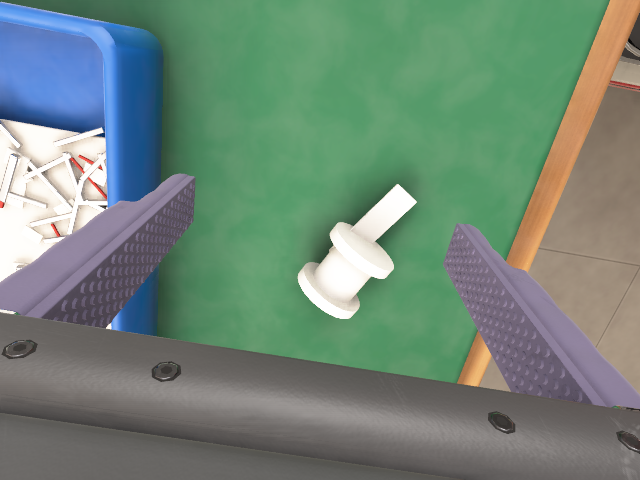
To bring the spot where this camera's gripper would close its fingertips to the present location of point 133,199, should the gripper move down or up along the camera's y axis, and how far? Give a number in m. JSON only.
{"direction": "up", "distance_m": 0.023}

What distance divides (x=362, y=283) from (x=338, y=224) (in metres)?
0.058

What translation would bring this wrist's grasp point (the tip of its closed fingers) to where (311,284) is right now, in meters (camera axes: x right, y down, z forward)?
(-0.010, 0.049, 0.165)

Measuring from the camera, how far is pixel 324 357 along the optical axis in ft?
1.551

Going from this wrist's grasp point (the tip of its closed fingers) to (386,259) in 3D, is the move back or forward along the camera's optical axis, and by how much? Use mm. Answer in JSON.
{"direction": "forward", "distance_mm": 178}

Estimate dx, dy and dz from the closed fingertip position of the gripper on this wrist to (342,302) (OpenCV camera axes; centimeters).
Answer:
(1.9, 6.7, 17.5)

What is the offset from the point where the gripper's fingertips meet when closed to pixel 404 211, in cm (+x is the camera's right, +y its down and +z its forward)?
(7.6, -1.7, 17.4)

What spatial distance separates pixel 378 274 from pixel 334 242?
47 mm

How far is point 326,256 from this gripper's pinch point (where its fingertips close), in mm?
181

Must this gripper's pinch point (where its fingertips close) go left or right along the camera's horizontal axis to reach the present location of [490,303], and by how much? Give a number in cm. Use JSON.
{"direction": "right", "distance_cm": 6.3}

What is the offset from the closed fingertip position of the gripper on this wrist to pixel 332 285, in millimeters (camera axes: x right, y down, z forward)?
(9, 50, 165)

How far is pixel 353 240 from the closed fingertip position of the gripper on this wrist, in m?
0.165

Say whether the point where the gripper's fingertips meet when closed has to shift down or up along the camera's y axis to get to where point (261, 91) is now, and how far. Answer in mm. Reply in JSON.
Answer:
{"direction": "up", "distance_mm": 119}

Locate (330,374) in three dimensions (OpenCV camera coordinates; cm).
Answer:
(0.2, 2.5, 7.6)

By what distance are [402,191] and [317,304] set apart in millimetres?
126

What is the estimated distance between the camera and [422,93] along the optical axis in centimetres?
35.7

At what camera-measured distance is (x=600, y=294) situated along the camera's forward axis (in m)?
1.277

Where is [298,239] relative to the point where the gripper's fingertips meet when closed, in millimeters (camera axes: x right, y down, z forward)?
(-23, 8, 207)

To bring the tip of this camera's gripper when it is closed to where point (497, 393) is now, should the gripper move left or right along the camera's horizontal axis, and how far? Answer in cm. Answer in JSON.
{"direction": "right", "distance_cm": 3.2}

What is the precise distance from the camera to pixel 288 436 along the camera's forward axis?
62 millimetres
